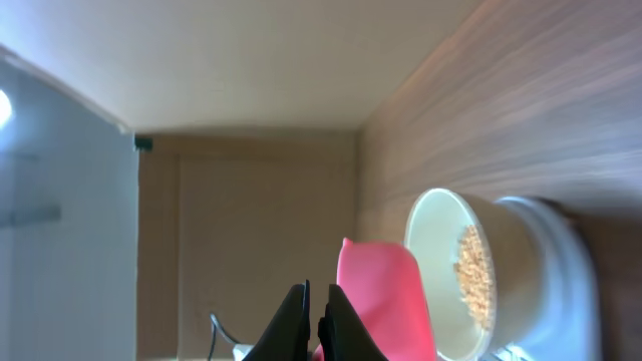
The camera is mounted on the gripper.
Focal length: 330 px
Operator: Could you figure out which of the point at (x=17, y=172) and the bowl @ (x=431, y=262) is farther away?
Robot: The point at (x=17, y=172) is farther.
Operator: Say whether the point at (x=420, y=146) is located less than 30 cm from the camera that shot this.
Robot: No
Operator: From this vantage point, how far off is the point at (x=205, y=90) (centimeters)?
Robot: It's about 75.4 cm away.
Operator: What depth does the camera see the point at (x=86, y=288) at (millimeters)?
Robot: Looks like 2343 mm.
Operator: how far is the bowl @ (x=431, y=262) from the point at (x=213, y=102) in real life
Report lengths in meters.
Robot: I'd say 0.673 m.
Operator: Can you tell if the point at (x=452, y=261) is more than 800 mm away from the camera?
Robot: No
